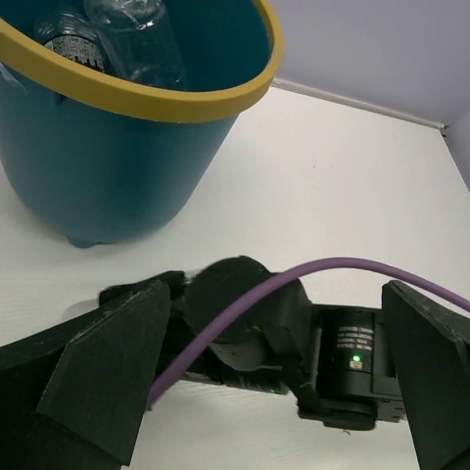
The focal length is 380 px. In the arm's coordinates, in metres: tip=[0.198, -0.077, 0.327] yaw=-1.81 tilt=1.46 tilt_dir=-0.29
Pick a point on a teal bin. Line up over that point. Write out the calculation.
Teal bin: at (106, 162)
Going straight down, the gripper lands at: (211, 343)
Offset right in the picture ≈ -0.086 m
Offset up in the picture ≈ 0.145 m
Picture right, in the arm's axes = (cos(yaw), sin(yaw)) = (cos(-1.81), sin(-1.81)) = (-0.237, -0.972)
Picture up, in the arm's axes = (-sin(yaw), cos(yaw)) = (0.972, -0.237)
Move = offset right × picture right + offset up × picture up = -0.086 × (-0.237, -0.972) + 0.145 × (0.972, -0.237) = (0.161, 0.049) m
Target = tip + move = (0.198, -0.077) + (0.161, 0.049) = (0.359, -0.028) m
Distance to move = √(0.161² + 0.049²) = 0.168 m
Lined up to begin with (within 0.02 m)? 0.168 ≥ 0.02, so no
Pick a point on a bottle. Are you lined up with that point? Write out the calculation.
Bottle: at (134, 28)
Going straight down, the gripper lands at: (211, 343)
Offset right in the picture ≈ -0.095 m
Offset up in the picture ≈ 0.258 m
Picture right, in the arm's axes = (cos(yaw), sin(yaw)) = (cos(-1.81), sin(-1.81)) = (-0.237, -0.972)
Picture up, in the arm's axes = (-sin(yaw), cos(yaw)) = (0.972, -0.237)
Move = offset right × picture right + offset up × picture up = -0.095 × (-0.237, -0.972) + 0.258 × (0.972, -0.237) = (0.273, 0.031) m
Target = tip + move = (0.198, -0.077) + (0.273, 0.031) = (0.471, -0.046) m
Distance to move = √(0.273² + 0.031²) = 0.275 m
Lined up (within 0.02 m)? 0.275 ≥ 0.02, so no
